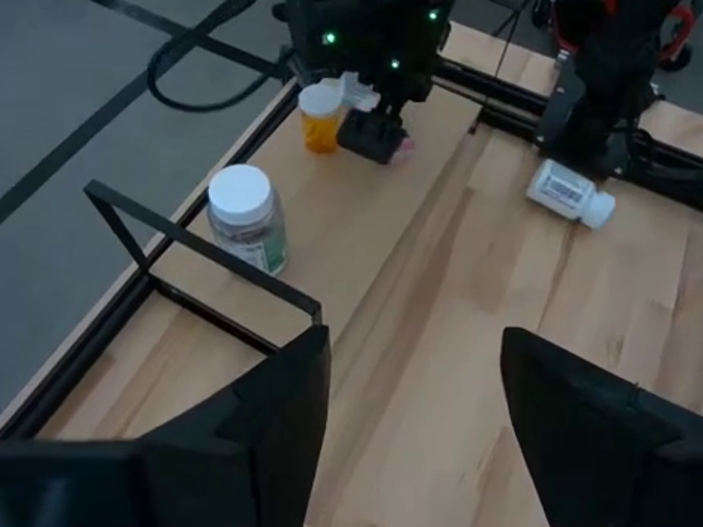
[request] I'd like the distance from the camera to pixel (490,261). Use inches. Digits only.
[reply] 22
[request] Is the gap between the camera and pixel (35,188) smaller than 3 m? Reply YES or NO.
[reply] YES.
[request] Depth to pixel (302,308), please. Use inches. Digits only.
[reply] 13
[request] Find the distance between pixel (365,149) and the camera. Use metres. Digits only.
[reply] 0.45
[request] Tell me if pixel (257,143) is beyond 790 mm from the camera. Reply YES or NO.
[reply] NO.
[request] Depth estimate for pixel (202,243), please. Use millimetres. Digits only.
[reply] 343
